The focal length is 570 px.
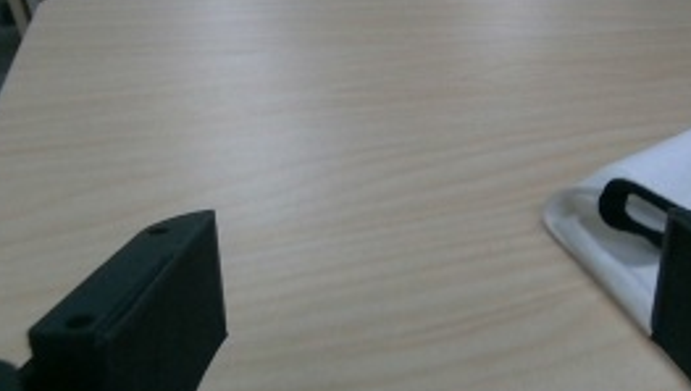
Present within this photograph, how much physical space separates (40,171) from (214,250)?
7.48 inches

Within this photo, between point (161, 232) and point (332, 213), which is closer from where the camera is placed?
point (161, 232)

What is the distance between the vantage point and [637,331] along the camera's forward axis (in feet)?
0.613

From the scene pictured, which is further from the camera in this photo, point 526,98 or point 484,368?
point 526,98

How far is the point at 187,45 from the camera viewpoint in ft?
1.140

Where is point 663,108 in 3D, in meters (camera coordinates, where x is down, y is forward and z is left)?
(-0.048, 0.302, -0.176)

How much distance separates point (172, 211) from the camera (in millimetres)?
233

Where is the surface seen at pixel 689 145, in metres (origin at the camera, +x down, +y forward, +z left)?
(-0.023, 0.249, -0.159)

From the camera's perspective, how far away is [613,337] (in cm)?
18.6

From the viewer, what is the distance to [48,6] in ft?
1.270

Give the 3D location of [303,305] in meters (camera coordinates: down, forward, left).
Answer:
(0.038, 0.196, 0.014)

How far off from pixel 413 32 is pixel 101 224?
0.230m

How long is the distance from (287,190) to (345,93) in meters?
0.086

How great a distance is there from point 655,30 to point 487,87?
0.546 feet

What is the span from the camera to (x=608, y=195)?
0.201 metres

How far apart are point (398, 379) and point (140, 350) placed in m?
0.115

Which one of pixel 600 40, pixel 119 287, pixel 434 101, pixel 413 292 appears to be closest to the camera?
pixel 119 287

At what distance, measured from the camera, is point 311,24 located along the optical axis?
0.374 metres

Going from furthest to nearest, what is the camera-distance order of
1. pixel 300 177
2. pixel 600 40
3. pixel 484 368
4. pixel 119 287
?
pixel 600 40 > pixel 300 177 > pixel 484 368 > pixel 119 287

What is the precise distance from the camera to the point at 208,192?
242mm

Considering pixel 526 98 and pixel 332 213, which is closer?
pixel 332 213

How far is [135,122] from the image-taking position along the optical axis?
283 millimetres

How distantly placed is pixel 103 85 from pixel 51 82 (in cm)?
2.8
